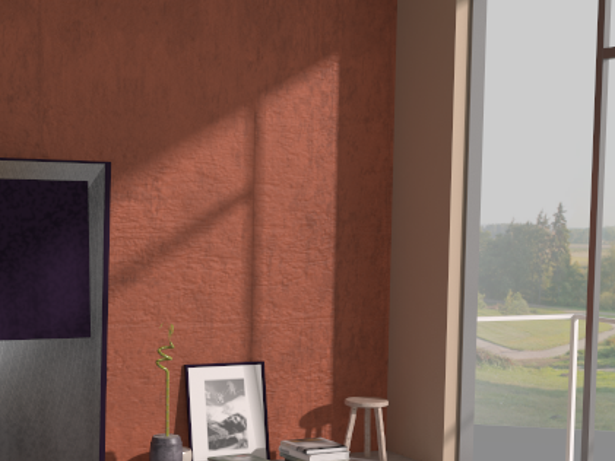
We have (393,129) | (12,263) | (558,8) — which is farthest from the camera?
(558,8)

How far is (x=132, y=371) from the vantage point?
664 centimetres

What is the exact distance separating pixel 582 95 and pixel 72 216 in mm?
18373

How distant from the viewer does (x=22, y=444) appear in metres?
5.89

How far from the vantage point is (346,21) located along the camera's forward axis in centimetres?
719

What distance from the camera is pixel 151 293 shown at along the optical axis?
668 cm

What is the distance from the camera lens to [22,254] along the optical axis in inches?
233

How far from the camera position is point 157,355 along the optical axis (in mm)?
6705

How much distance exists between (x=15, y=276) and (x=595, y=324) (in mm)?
2695

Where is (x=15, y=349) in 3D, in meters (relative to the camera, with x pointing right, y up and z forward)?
(-1.33, -0.54, 5.90)

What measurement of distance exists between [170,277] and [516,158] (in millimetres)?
17438

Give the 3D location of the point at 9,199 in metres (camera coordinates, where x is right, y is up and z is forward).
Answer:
(-1.35, 0.14, 5.91)

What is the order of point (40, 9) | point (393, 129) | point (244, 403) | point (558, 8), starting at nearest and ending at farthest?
point (40, 9) < point (244, 403) < point (393, 129) < point (558, 8)

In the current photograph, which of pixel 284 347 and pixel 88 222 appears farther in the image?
pixel 284 347

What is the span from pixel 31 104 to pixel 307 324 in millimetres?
1907

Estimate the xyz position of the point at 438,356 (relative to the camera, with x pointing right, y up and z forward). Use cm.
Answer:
(71, -68, 693)

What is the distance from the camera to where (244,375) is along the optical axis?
22.7 ft

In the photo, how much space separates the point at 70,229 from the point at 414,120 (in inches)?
83.3

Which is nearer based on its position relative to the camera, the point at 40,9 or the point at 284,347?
the point at 40,9

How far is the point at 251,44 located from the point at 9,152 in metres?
1.43

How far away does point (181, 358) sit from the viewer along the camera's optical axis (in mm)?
6771

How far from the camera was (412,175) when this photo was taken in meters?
7.18

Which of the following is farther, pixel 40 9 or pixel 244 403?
pixel 244 403
